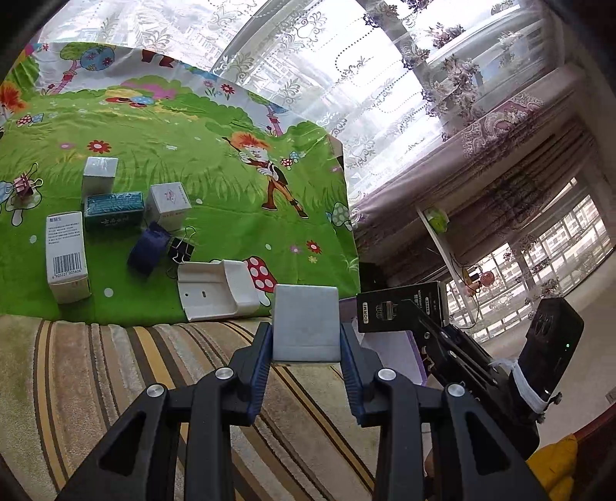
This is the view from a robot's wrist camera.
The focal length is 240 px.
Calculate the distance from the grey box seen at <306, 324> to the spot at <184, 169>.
32.0cm
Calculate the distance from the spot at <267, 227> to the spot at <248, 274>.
12.3cm
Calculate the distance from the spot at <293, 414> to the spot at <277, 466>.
4.4cm
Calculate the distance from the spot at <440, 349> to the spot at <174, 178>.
36.7cm
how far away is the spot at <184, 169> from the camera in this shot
30.7cm
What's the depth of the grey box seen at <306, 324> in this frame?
11.3cm
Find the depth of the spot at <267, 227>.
36.8cm
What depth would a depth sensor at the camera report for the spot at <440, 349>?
13.8cm
